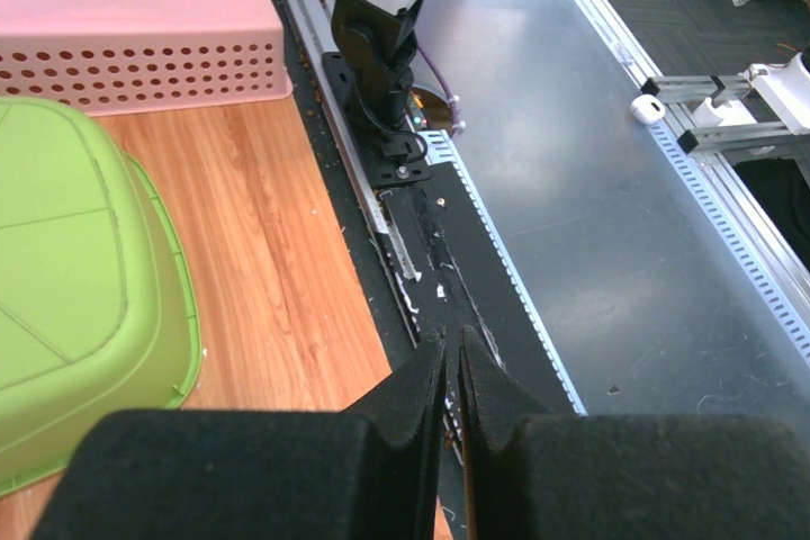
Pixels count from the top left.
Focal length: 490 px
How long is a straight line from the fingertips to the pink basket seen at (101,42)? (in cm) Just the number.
40
